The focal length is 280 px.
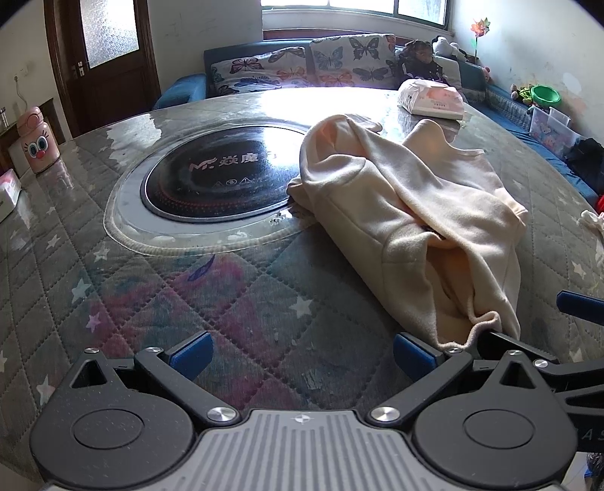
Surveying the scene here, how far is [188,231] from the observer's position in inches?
9.52

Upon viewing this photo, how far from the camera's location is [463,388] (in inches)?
3.19

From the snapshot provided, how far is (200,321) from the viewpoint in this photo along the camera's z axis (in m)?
0.18

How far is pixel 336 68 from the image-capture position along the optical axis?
1.52 metres

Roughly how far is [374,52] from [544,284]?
6.468ft

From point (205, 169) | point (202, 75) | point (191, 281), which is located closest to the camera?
point (191, 281)

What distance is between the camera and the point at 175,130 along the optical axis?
415mm

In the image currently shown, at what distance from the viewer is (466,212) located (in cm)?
20.0

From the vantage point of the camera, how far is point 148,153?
361 millimetres

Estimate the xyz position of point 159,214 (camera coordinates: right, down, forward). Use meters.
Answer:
(-0.149, -0.053, 0.261)

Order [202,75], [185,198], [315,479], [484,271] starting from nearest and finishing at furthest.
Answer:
[315,479] < [484,271] < [185,198] < [202,75]

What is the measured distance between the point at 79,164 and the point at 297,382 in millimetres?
534

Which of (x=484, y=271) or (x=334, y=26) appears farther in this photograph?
(x=334, y=26)

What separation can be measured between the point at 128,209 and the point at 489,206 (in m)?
0.36

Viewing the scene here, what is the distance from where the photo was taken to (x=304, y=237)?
23.1 cm

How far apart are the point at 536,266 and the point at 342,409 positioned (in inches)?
9.23

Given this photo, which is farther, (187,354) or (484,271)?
(484,271)

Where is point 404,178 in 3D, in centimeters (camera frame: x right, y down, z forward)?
(9.4, -8.1, 24.2)

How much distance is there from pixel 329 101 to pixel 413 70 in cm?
157.8

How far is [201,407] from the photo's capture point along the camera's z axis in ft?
0.21

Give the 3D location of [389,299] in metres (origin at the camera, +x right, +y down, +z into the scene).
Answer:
(0.056, 0.022, 0.175)

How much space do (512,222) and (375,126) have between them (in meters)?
0.25
